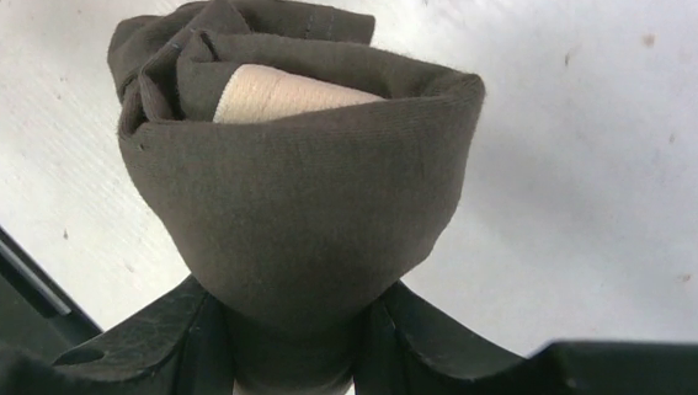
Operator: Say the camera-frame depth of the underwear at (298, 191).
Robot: The underwear at (298, 191) sits about 8.1 cm away.
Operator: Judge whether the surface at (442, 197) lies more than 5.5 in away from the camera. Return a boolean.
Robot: False
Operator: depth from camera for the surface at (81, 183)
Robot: That's 31.7 cm.
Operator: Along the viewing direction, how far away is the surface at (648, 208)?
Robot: Maybe 24.4 cm.
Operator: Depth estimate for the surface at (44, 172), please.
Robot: It's 32.2 cm away.
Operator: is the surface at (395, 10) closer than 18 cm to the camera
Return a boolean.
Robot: False
